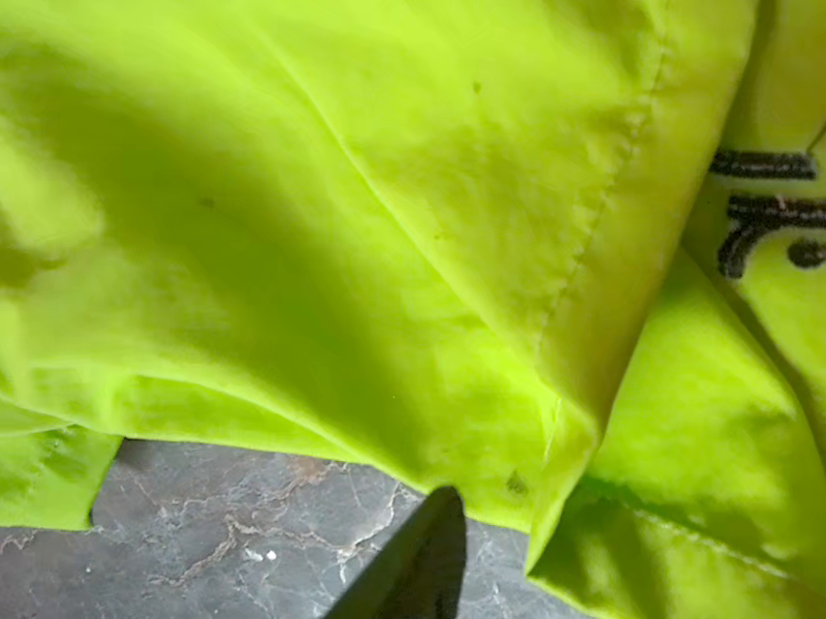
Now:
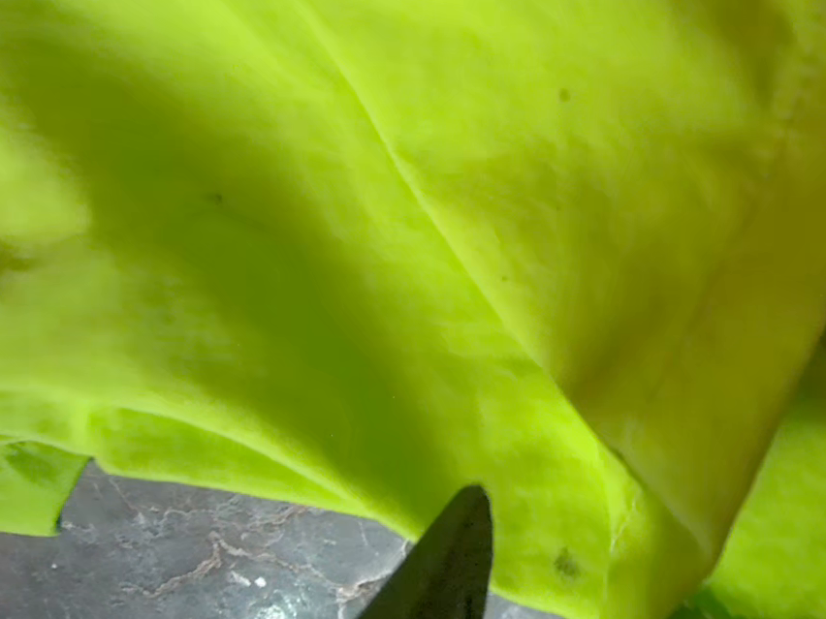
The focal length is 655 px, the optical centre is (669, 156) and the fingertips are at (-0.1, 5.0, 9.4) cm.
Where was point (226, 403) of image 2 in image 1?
[222, 363]
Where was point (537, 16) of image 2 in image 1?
[445, 25]
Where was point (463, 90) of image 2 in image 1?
[395, 90]
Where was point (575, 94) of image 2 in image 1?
[485, 85]
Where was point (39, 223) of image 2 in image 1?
[63, 230]
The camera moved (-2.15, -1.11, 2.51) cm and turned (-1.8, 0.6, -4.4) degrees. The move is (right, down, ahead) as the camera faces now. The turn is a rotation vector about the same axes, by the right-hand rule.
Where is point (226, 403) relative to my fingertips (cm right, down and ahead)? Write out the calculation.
Same point in image 1: (222, 363)
Lens distortion: small
Without the rotation = (222, 363) rotated by (1.8, -0.6, 4.4) degrees = (202, 307)
Shift in y = 307 - 403 = -96 px
Pixels from centre = 307 - 156 = 151 px
Depth = (focal length * move down - pixels from centre * move ahead) / shift = (655 * (-1.11) - 151 * 2.51) / (-96) = (-727.05 - 379.01) / (-96) = -1106.06 / (-96) = 11.5 cm
Right of the camera ~ -7.8 cm
Down from the camera ~ 4.1 cm
Offset = (right, down, depth) - fingertips = (-7.8, 4.1, 11.5) - (-0.1, 5.0, 9.4) = (-7.7, -0.9, 2.1) cm
Between the fingers? no
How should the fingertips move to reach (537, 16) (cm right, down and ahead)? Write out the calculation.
Same point in image 1: (445, 25)
Lens distortion: small
Without the rotation = (445, 25) rotated by (1.8, -0.6, 4.4) degrees = (447, -14)
Shift in x = 447 - 537 = -90 px
Pixels from centre = 447 - 669 = -222 px
Depth = (focal length * move right - pixels from centre * move ahead) / shift = (655 * (-2.15) - (-222) * 2.51) / (-90) = (-1408.25 - (-557.22)) / (-90) = -851.03 / (-90) = 9.5 cm
Right of the camera = (x - centre x) * depth / focal length = (537 - 669) * 9.5 / 655 = -1.9 cm
Down from the camera = (y - centre y) * depth / focal length = (16 - 156) * 9.5 / 655 = -2.0 cm
Offset = (right, down, depth) - fingertips = (-1.9, -2.0, 9.5) - (-0.1, 5.0, 9.4) = (-1.8, -7.0, 0.1) cm
Between the fingers? no
